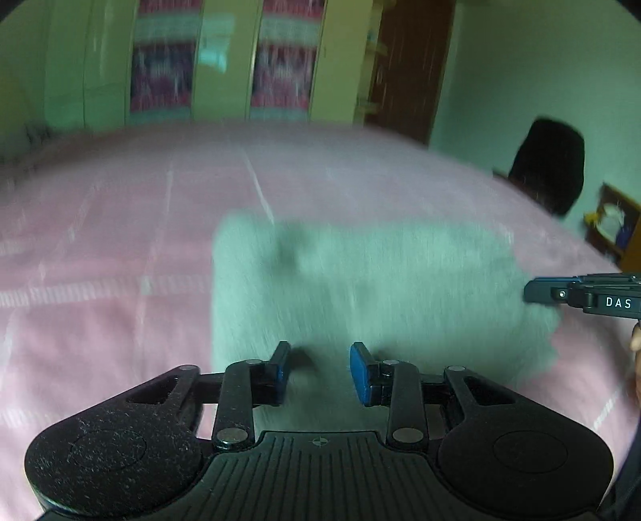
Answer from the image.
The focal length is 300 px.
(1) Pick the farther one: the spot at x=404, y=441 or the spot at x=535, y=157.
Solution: The spot at x=535, y=157 is the farther one.
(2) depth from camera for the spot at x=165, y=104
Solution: About 142.8 cm.
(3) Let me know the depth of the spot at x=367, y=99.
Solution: Looks like 236.3 cm.
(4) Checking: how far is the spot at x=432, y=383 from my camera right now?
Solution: It's roughly 9.2 cm from the lens.
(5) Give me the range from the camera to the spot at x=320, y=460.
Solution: Roughly 5.5 cm.
